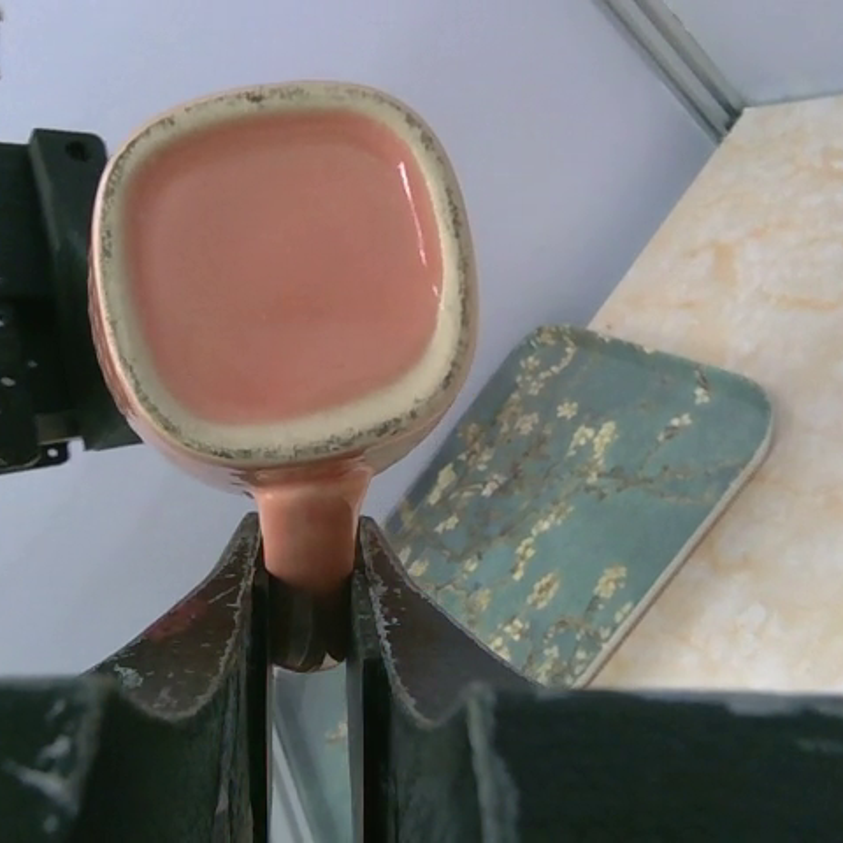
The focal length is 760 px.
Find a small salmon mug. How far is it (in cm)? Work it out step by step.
Position in the image: (285, 288)
Opposite edges: (175, 461), (389, 97)
Size in pixels = √((389 − 175)² + (461 − 97)²) = 422 px
Actual size ≈ 5.4 cm
Distance = focal length × actual size ÷ size in pixels = 760 × 5.4 ÷ 422 = 9.7 cm
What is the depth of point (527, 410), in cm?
67.8
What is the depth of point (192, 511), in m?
0.688
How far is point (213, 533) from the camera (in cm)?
70.0
